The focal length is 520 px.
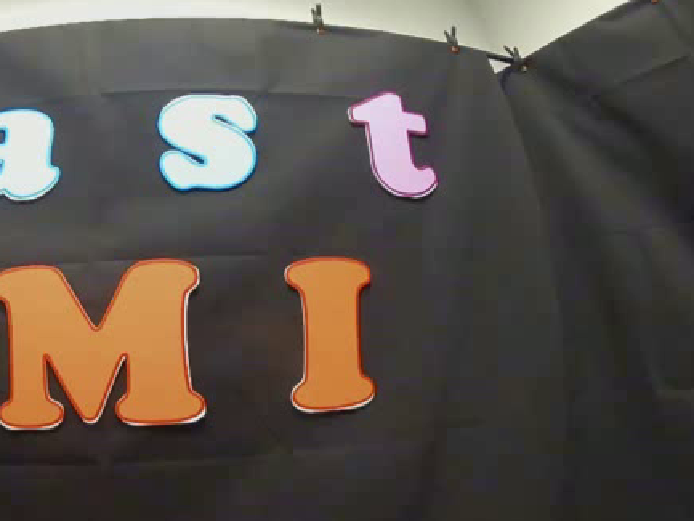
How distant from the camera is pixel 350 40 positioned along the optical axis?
1329 millimetres

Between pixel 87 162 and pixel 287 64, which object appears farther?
pixel 287 64

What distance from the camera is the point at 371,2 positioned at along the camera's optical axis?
1.53m

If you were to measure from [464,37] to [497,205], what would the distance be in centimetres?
82.2

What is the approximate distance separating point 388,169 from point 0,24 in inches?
42.79

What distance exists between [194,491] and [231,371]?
0.26 metres

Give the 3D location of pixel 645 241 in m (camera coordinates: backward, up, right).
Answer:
(-1.065, 0.087, 0.685)

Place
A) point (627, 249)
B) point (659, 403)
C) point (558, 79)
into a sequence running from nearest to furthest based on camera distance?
point (659, 403) → point (627, 249) → point (558, 79)

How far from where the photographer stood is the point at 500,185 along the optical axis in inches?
51.04

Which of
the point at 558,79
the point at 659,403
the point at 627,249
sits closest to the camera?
the point at 659,403

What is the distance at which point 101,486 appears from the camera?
0.76 m

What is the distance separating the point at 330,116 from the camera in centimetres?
118.9

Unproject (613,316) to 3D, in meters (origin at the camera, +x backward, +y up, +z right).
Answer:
(-1.095, -0.111, 0.617)

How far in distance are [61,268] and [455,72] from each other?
120.4cm

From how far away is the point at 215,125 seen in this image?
1071 mm

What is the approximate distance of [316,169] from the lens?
43.85 inches

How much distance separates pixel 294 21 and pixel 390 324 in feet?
3.11

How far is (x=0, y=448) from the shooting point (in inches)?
28.54

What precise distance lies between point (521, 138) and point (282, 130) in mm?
697

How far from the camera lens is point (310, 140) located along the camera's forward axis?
3.734 feet

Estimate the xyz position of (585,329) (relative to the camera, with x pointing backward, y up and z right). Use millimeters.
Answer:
(-1148, -154, 572)

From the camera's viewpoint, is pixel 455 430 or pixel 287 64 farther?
pixel 287 64

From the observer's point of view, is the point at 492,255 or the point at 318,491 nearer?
the point at 318,491
